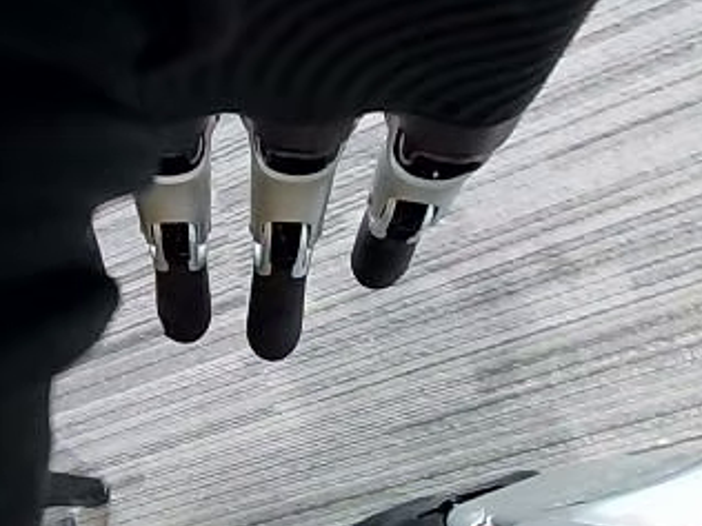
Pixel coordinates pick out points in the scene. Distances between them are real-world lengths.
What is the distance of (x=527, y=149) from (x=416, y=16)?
1.864 feet

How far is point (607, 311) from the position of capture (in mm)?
563

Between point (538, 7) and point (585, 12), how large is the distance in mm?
14

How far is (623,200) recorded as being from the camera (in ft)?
1.941

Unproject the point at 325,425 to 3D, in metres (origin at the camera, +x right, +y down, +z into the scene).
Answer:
(-0.021, 0.139, 0.567)

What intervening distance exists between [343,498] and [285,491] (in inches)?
1.98

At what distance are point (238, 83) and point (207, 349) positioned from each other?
55.4cm

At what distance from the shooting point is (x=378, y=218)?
0.173 meters

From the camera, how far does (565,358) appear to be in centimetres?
55.5

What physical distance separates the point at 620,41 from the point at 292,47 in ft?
2.062

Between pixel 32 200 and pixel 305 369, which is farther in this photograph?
pixel 305 369

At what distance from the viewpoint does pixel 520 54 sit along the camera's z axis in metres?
0.087

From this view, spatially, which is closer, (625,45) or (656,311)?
(656,311)

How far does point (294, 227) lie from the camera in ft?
0.538

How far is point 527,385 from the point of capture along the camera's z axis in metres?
0.553

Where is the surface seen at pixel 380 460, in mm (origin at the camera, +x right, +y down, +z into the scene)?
(26, 164, 550)

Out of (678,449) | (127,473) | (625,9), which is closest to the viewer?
(678,449)

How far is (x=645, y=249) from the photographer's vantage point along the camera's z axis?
57.5cm

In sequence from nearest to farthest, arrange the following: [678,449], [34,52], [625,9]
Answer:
[34,52]
[678,449]
[625,9]

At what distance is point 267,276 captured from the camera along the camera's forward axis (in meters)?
0.183

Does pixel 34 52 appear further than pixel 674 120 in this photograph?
No

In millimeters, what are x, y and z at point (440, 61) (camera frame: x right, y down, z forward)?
(9, -22, 82)

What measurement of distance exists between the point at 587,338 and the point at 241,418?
288mm
